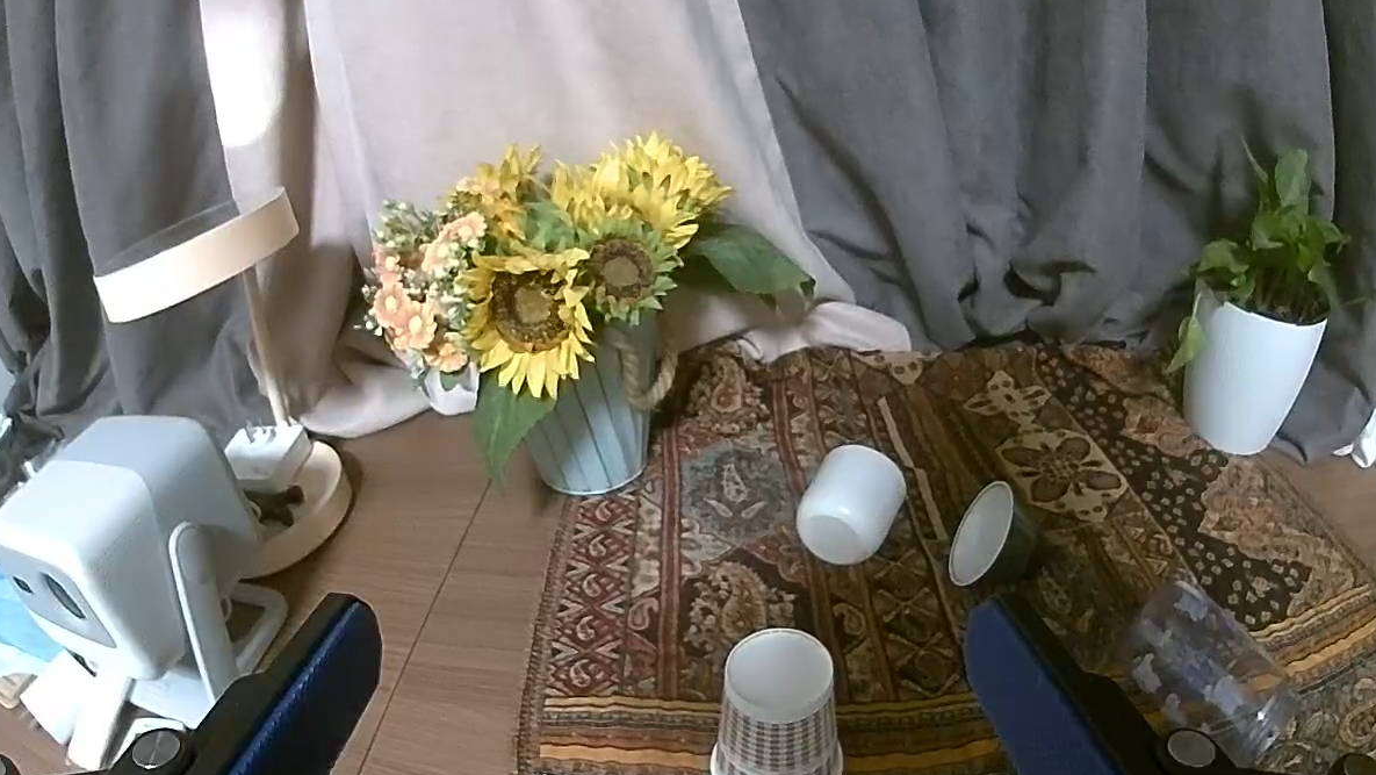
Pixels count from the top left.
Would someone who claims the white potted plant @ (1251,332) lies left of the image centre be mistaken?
Yes
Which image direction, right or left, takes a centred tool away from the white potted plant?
Left
